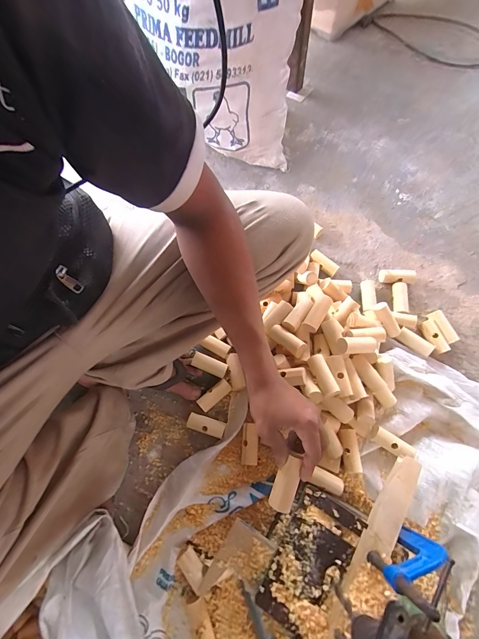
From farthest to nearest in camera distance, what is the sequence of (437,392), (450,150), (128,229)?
(450,150) → (437,392) → (128,229)

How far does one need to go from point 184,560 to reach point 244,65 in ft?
3.102

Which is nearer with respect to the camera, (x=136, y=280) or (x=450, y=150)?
(x=136, y=280)

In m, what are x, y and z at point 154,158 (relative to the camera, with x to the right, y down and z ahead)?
(-0.070, -0.133, 0.242)

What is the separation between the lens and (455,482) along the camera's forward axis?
1.631 feet

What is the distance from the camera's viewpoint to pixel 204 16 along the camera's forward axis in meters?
0.521

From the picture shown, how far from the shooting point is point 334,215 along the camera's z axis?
2.530ft

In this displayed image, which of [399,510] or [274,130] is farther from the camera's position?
[274,130]

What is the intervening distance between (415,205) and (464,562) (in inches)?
30.85

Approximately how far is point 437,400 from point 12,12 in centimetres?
72.9

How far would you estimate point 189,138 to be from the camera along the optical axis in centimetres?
26.7

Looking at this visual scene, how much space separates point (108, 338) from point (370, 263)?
2.042 ft

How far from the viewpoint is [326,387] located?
50.7cm

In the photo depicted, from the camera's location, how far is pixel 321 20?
0.958 m

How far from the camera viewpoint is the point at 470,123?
96.7 centimetres

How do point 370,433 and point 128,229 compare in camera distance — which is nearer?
point 128,229

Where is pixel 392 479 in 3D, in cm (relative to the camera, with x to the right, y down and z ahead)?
(22.0, 23.0, 42.2)

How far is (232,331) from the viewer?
392 millimetres

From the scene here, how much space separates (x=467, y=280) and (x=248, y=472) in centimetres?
67.5

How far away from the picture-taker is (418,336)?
0.629 meters

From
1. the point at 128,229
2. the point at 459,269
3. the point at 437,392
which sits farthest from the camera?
the point at 459,269

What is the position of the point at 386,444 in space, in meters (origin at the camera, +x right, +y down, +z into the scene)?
(0.273, 0.232, 0.544)
